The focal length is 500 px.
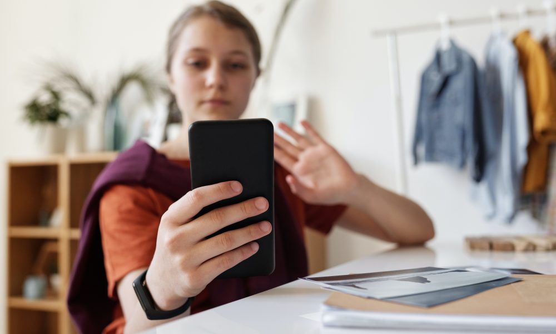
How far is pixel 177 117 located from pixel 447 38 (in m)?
1.23

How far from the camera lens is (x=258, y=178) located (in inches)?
20.7

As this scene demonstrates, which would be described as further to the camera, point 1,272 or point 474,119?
point 1,272

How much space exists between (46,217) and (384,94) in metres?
1.83

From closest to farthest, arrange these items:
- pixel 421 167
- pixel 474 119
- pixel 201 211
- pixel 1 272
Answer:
1. pixel 201 211
2. pixel 474 119
3. pixel 421 167
4. pixel 1 272

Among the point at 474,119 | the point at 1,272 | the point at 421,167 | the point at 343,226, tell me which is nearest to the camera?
the point at 343,226

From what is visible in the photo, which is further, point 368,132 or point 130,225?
point 368,132

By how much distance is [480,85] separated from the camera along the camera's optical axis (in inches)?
74.3

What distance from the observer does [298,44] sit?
2.41m

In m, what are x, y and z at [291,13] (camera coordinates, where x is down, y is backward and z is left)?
(-0.74, -2.41, -0.06)

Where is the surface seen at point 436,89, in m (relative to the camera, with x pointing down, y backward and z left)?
(-0.30, -1.93, -0.61)

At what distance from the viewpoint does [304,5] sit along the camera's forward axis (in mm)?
2385

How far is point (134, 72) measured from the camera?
8.48 ft

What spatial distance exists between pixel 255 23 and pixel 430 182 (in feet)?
3.74

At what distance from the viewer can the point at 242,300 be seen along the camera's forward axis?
54 cm

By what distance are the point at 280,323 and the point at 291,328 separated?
2cm

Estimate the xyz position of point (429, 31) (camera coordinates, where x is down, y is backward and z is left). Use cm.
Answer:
(-58, -214, -65)

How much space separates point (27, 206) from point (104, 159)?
0.64 m

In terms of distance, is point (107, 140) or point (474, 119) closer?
point (474, 119)

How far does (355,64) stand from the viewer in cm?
230

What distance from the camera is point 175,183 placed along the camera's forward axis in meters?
0.88

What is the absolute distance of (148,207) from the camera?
2.80ft

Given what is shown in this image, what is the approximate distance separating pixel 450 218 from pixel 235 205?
1.78 meters
